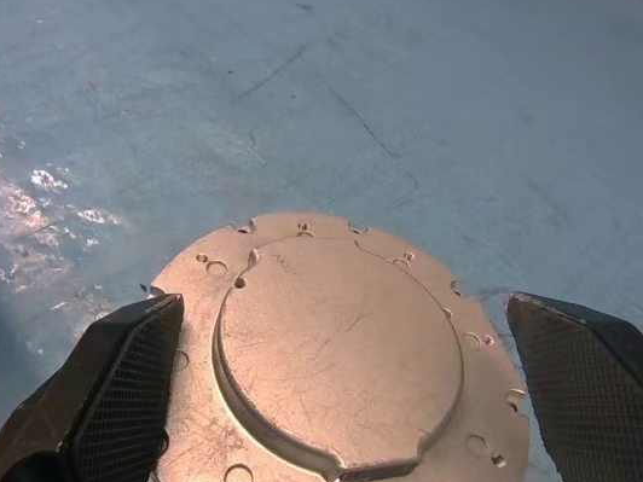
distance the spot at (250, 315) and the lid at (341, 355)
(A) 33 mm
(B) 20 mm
B
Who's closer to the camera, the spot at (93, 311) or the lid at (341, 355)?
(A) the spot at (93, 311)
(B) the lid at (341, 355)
B
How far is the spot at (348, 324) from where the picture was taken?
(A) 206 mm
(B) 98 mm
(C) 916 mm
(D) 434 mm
B
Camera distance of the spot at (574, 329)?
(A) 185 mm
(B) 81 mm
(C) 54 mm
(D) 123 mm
B
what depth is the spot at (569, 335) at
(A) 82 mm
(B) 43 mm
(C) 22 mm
A
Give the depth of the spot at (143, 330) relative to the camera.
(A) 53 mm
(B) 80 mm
B
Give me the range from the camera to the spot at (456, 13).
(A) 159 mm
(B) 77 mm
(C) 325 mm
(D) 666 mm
C
